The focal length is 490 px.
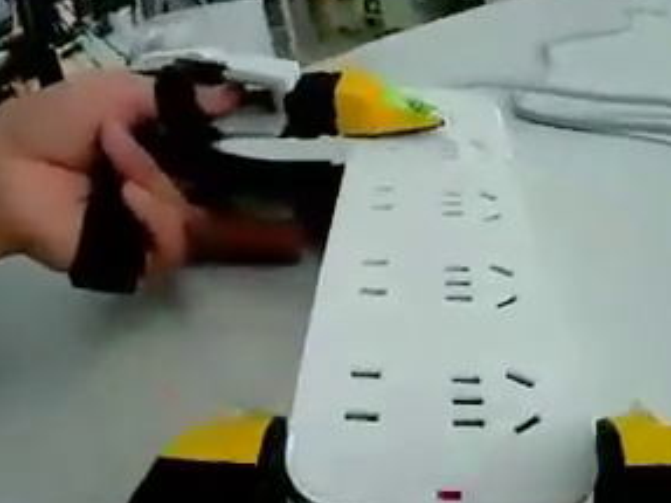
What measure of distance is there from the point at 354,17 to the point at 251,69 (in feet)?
16.544

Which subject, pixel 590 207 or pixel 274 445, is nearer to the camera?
pixel 274 445

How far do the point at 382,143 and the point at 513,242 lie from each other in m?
0.087

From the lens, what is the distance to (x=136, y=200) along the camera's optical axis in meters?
0.200

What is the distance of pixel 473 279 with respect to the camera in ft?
0.424

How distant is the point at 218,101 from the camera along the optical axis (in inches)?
8.06

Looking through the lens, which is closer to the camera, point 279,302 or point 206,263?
point 279,302

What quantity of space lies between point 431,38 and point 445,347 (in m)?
0.544

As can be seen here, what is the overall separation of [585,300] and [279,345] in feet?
0.396

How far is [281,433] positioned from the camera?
0.325ft

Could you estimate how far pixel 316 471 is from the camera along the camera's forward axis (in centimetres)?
8.8

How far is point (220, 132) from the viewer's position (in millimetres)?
216

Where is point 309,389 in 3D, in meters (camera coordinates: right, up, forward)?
(-0.006, -0.030, 0.106)

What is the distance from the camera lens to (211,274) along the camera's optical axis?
245 millimetres

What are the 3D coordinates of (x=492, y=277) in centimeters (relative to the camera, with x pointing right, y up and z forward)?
(4.2, -0.7, 12.9)

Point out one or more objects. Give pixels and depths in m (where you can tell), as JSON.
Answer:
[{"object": "cable", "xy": [630, 115]}, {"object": "white power strip", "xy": [443, 309], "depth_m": 0.122}]

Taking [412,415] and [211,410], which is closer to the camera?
[412,415]

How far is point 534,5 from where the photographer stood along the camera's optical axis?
667 millimetres
